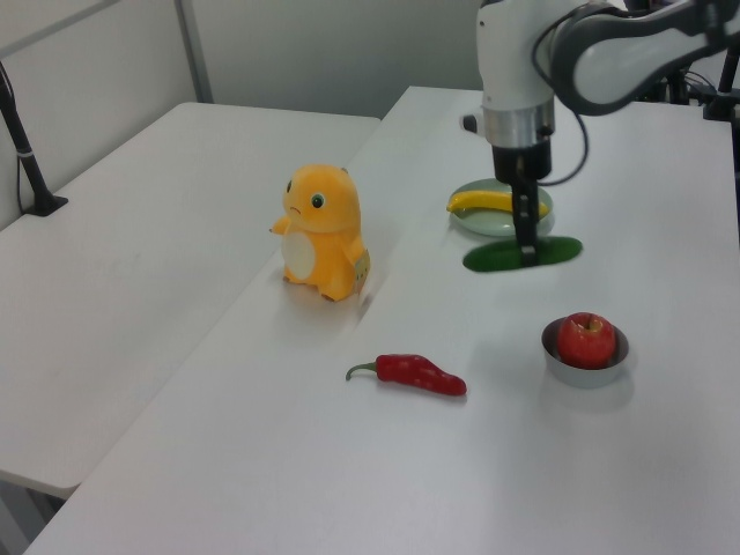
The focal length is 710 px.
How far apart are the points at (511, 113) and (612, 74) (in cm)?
14.9
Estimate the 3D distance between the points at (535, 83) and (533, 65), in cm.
2.5
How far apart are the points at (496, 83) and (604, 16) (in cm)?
14.1
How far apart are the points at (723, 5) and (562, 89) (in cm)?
17.2
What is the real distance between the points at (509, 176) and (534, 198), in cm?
5.2
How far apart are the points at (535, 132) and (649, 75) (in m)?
0.159
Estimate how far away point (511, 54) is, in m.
0.821
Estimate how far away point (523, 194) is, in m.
0.920
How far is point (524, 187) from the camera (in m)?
0.913
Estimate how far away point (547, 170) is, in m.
0.914
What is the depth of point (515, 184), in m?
0.915
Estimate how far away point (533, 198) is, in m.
0.938
